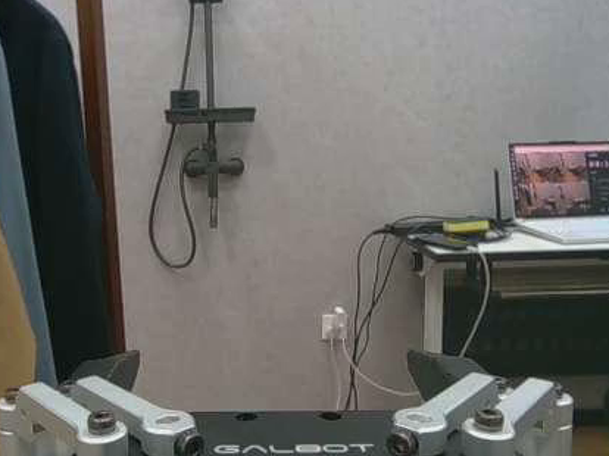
Question: Along the viewing direction, how far away is pixel (340, 144)?
1. 1.90 metres
2. 3.74 metres
Answer: 1

Question: For this image, is the garment at (55, 183) less than 0.9 metres away from the camera?
1. No
2. Yes
Answer: 2

Question: please estimate depth for the rack post at (91, 88)
1. 0.49 metres
2. 1.02 metres
Answer: 2

Question: So how far is the rack post at (91, 88) from the garment at (55, 183)?
1. 0.56 metres
2. 0.40 metres
Answer: 2

Question: What distance is pixel (311, 209) from the camera at?
1. 1.92 metres
2. 3.55 metres
Answer: 1

Question: how far apart pixel (493, 208) and pixel (340, 144)
1. 0.55 metres
2. 0.28 metres
3. 0.15 metres
Answer: 1

